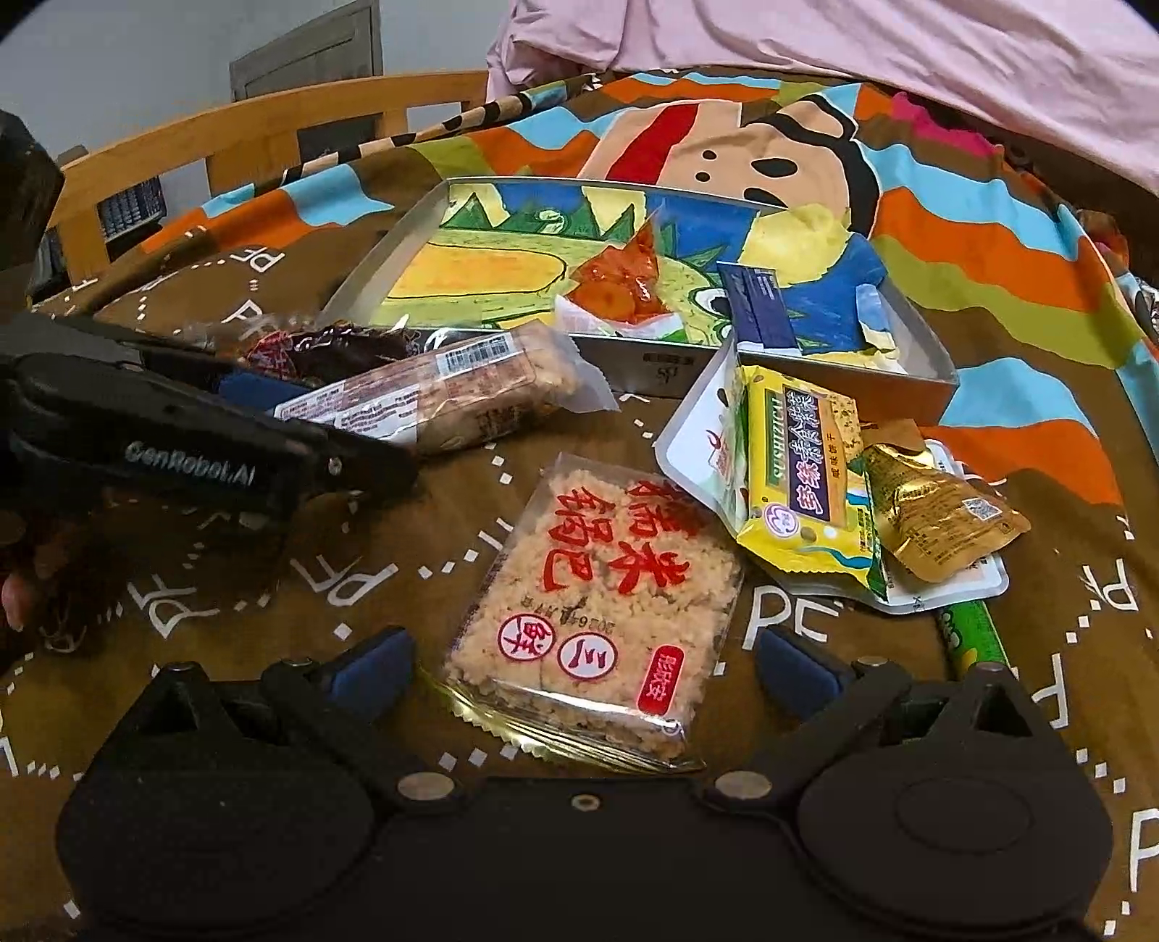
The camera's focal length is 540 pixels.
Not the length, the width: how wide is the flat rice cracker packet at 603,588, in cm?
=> Roughly 7.3 cm
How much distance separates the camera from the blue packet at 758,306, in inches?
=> Roughly 12.7 in
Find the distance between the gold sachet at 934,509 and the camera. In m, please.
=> Roughly 0.176 m
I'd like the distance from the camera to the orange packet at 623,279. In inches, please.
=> Roughly 11.9 in
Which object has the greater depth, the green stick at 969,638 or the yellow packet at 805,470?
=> The yellow packet
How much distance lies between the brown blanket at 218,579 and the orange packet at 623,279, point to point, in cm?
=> Roughly 26.2 cm
